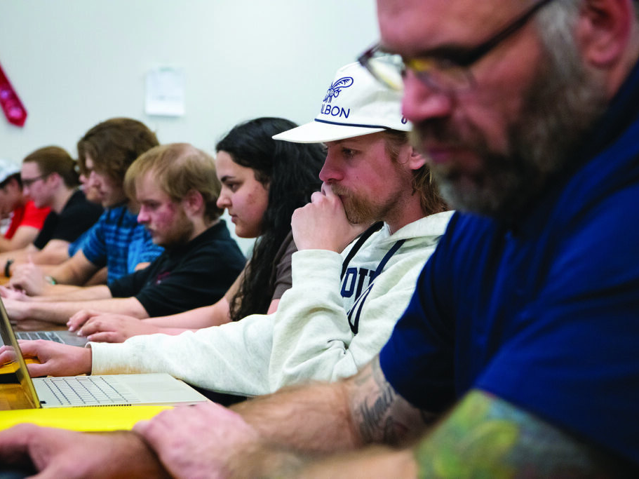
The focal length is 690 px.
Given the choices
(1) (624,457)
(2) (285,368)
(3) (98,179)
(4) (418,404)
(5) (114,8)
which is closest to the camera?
(1) (624,457)

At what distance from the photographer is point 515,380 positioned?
0.46 metres

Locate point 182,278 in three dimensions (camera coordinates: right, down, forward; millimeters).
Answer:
(-441, 126, 2216)

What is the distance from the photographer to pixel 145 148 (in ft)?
10.4

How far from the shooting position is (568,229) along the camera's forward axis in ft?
1.76

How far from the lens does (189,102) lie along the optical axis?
13.8 ft

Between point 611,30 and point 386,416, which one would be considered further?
point 386,416

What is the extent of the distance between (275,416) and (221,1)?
151 inches

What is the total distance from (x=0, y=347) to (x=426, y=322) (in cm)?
92

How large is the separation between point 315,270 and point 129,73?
331 centimetres

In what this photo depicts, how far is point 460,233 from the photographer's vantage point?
744 millimetres

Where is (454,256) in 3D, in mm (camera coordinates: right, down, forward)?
(145, 18, 744)

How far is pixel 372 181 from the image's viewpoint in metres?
1.36

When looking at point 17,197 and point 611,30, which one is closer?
point 611,30

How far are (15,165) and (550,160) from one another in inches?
162

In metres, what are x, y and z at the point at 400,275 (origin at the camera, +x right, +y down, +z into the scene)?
(0.14, 0.06, 1.20)

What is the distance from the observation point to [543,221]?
58cm

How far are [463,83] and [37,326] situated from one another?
181cm

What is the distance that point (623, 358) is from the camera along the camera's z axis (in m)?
0.43

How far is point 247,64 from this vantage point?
4.22 metres

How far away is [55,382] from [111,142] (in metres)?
2.16

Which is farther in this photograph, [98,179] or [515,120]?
[98,179]

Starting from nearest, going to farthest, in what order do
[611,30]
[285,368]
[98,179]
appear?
1. [611,30]
2. [285,368]
3. [98,179]
